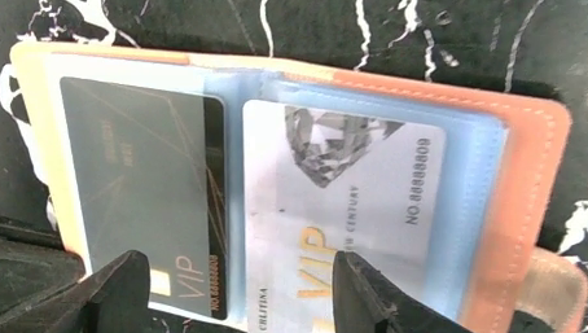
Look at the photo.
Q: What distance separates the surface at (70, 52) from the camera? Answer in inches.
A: 6.5 in
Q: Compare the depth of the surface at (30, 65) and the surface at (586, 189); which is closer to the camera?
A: The surface at (586, 189)
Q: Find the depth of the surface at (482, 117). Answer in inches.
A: 5.2 in
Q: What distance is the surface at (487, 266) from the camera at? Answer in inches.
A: 6.0 in
